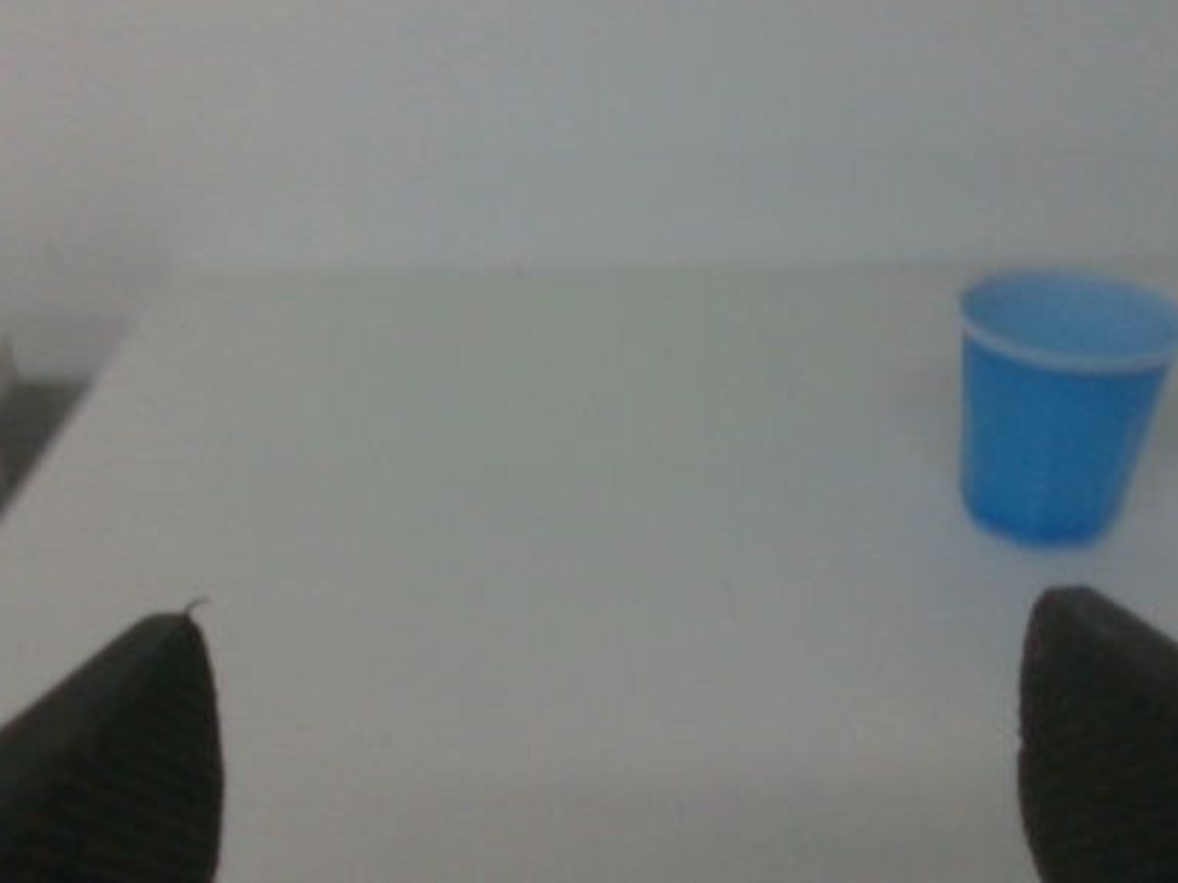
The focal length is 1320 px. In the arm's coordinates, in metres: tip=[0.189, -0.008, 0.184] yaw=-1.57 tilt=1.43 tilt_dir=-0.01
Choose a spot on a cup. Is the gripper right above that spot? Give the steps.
Cup: at (1065, 403)
Where the gripper would land: below the picture
Error right in the picture: about 0.151 m
Error up in the picture: about 0.261 m
Picture right, in the arm's axes = (cos(yaw), sin(yaw)) = (cos(-1.57), sin(-1.57)) = (0.001, -1.000)
Picture up, in the arm's axes = (-sin(yaw), cos(yaw)) = (1.000, 0.001)
Move = error right * picture right + error up * picture up = 0.151 * (0.001, -1.000) + 0.261 * (1.000, 0.001) = (0.261, -0.151) m
New position = tip + move = (0.189, -0.008) + (0.261, -0.151) = (0.450, -0.159) m
Distance to move = sqrt(0.261^2 + (-0.151)^2) = 0.302 m
Lined up (within 0.02 m)? 0.302 >= 0.02, so no
